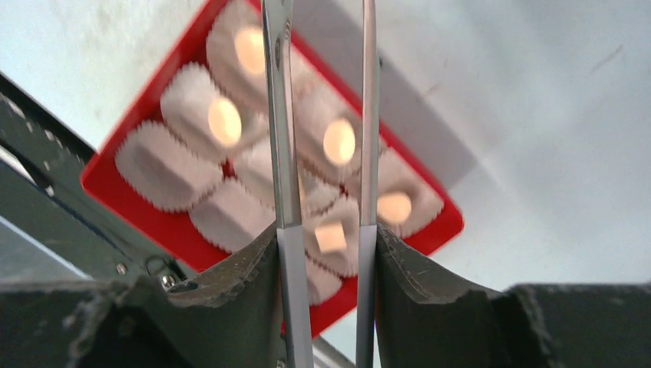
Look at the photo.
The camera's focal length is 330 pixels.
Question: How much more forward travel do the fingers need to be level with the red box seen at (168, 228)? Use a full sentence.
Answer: Projected onto the approach axis, the distance from the fingertips to the red box seen at (168, 228) comes to 7.8 cm.

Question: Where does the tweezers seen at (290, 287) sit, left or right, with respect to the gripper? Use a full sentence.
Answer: With respect to the fingers, the tweezers seen at (290, 287) is located on the left.

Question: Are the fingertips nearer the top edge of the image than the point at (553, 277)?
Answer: Yes.

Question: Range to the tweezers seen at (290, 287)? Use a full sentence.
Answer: From the viewpoint of this photo, the tweezers seen at (290, 287) is 11.2 cm away.

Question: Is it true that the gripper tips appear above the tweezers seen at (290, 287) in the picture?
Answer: Yes.

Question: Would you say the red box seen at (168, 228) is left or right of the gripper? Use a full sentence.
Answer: To center on the red box seen at (168, 228), the arm must translate left.

